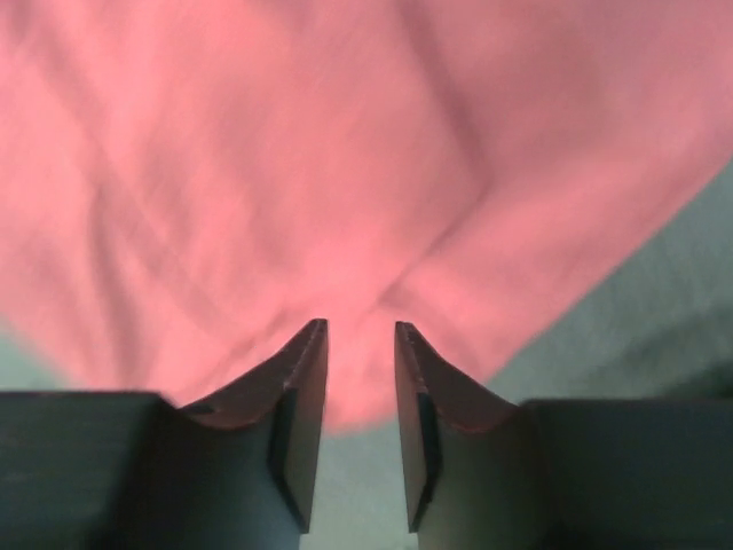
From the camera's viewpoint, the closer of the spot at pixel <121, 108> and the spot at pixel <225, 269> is the spot at pixel <121, 108>.
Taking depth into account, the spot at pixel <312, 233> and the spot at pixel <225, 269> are 1.9 inches apart.
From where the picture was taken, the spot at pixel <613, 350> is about 8.8 inches away.
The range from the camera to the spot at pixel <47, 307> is 9.0 inches.
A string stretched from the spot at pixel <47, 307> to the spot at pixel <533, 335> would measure 9.7 inches.
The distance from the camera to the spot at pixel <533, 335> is 8.7 inches.
